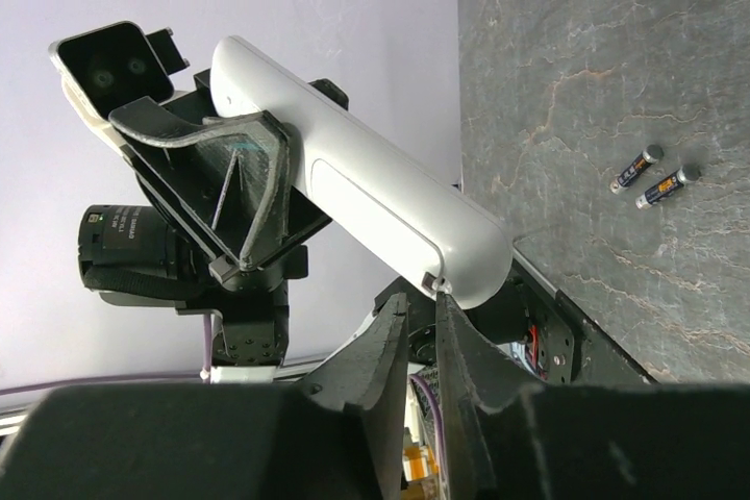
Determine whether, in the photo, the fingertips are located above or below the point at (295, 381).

above

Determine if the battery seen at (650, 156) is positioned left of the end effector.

no

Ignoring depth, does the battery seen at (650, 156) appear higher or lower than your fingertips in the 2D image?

higher

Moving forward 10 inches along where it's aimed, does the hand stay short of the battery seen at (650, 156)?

no

